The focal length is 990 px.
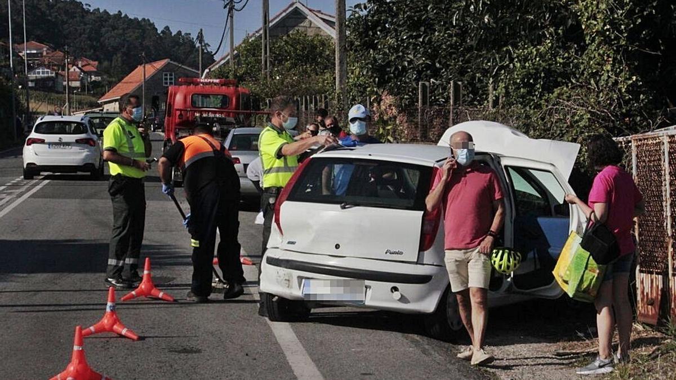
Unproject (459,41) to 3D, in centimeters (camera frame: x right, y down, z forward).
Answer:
(261, -318, 2122)

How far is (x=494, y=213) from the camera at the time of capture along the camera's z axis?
23.3ft

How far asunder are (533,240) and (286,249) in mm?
2078

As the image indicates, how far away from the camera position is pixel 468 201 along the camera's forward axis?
7.01 meters

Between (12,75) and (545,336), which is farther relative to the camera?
(12,75)

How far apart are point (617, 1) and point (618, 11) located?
5.3 inches

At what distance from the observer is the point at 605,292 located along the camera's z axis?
686cm

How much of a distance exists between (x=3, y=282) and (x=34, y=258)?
5.46ft

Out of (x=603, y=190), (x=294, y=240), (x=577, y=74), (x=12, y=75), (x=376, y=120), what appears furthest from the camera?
(x=12, y=75)

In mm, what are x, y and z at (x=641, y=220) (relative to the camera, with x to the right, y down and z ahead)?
(2585, 259, 8414)

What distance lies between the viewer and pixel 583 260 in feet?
22.2

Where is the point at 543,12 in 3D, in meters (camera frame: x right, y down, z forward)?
(3.36, -2.91, 16.14)

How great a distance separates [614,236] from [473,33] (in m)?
11.8

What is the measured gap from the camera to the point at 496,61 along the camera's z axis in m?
17.7

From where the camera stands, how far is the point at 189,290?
31.8 feet

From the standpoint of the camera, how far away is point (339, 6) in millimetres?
21438

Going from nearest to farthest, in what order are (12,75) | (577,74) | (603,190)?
(603,190) < (577,74) < (12,75)

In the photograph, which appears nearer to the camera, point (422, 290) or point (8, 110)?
point (422, 290)

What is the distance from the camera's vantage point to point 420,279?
7.39m

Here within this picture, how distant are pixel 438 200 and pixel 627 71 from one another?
274 inches

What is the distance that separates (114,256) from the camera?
9.89 meters

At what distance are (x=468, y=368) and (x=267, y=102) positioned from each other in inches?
1283

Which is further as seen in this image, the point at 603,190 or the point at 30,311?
the point at 30,311
